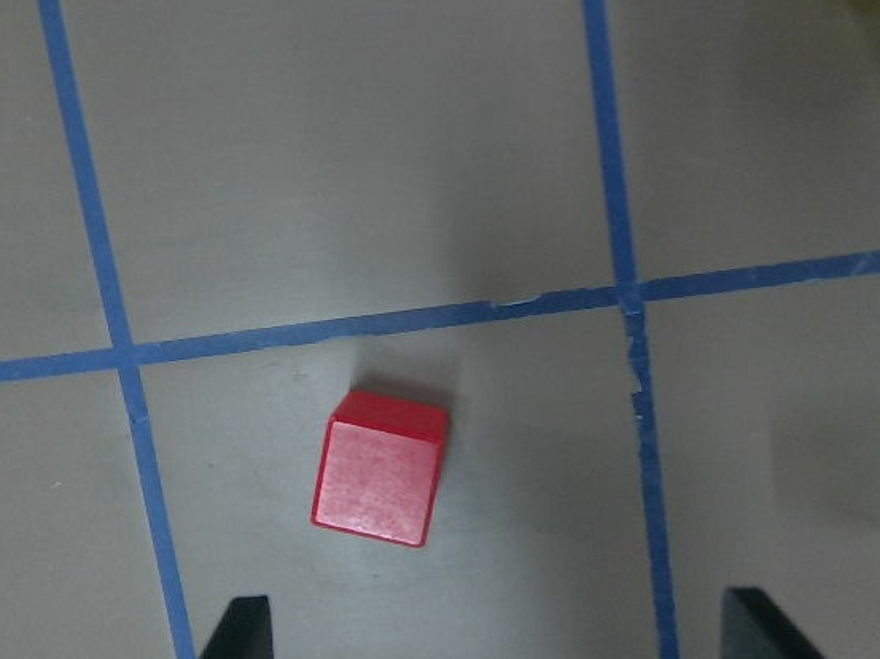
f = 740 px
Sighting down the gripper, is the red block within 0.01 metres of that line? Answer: No.
